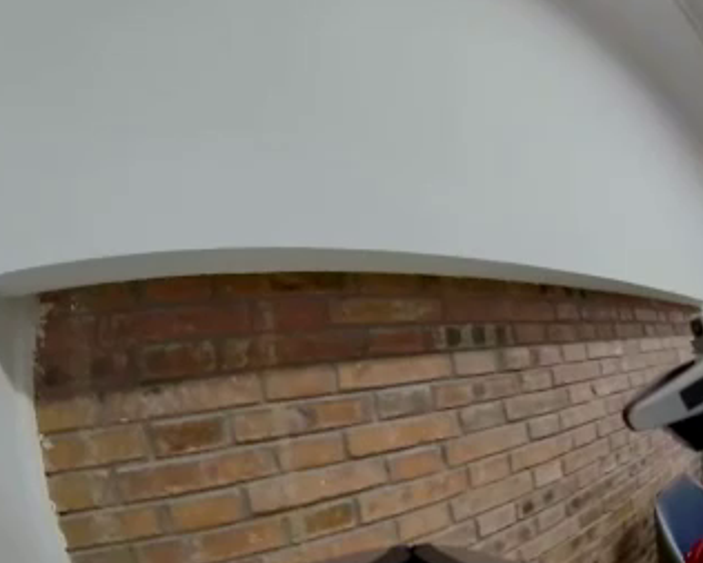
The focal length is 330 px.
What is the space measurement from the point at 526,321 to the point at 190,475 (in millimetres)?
768

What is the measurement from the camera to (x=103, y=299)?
478 millimetres

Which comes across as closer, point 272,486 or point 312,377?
point 272,486

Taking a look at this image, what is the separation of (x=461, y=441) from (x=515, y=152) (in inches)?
24.03

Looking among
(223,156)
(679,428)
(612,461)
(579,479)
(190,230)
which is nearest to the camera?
(679,428)

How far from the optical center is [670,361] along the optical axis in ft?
3.304

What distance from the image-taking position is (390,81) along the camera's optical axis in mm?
596

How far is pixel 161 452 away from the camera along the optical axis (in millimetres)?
422

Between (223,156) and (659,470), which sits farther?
(659,470)

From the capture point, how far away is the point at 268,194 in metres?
0.445

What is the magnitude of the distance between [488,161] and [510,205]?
95 mm

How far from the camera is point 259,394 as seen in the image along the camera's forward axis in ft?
1.639

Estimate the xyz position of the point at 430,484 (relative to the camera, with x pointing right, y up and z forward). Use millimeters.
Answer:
(143, -371, 526)

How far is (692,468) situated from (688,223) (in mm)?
1148

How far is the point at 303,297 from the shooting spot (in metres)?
0.581

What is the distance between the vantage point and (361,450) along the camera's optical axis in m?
0.513

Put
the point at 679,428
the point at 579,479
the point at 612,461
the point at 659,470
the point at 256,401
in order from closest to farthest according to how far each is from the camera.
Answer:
the point at 679,428, the point at 256,401, the point at 579,479, the point at 612,461, the point at 659,470

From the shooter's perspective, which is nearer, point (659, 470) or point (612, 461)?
point (612, 461)

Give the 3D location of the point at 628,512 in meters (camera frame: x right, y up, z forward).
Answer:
(0.892, -0.685, 0.665)

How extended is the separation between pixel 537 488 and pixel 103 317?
0.929 metres

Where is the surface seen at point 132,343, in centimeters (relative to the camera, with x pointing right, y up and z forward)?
(-33.5, -7.6, 46.9)

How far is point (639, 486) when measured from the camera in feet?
2.355

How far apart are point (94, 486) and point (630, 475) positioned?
137.4 cm
